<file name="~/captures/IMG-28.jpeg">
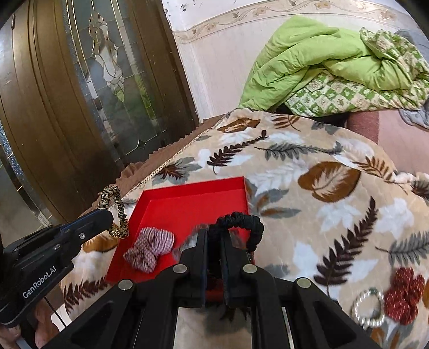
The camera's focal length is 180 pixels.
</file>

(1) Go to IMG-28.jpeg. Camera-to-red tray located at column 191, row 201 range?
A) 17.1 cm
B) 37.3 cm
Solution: B)
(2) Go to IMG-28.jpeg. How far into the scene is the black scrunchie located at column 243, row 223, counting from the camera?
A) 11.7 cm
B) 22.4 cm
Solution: A)
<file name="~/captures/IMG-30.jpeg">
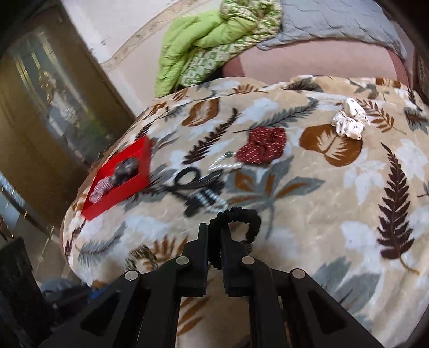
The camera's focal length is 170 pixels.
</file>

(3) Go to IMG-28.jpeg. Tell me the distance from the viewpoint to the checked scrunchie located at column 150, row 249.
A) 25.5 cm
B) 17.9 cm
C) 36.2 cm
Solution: A)
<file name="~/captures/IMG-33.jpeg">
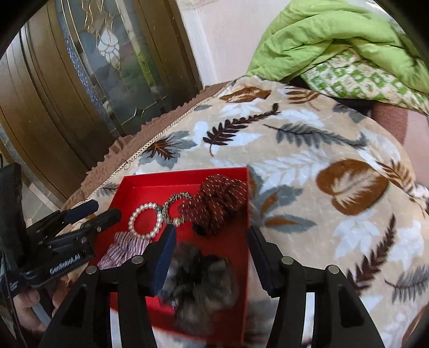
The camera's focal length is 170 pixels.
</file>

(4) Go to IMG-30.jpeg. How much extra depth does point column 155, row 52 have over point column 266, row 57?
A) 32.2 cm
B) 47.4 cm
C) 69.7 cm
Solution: A)
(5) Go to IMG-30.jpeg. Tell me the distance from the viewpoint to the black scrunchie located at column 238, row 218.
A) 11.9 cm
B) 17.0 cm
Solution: A)
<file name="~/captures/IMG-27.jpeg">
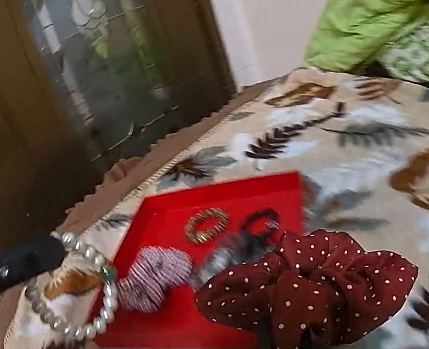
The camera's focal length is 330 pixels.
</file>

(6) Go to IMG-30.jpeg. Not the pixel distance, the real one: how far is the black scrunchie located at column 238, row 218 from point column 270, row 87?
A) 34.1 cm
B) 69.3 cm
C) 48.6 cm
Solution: C)
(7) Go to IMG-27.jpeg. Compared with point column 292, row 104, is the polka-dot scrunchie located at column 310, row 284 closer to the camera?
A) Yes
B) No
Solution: A)
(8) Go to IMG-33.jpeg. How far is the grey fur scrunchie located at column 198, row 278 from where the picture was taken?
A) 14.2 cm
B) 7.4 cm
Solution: A)
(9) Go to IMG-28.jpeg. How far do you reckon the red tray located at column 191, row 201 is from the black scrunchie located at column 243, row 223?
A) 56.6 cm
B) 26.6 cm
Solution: B)
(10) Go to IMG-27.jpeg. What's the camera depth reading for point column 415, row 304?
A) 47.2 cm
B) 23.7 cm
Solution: B)
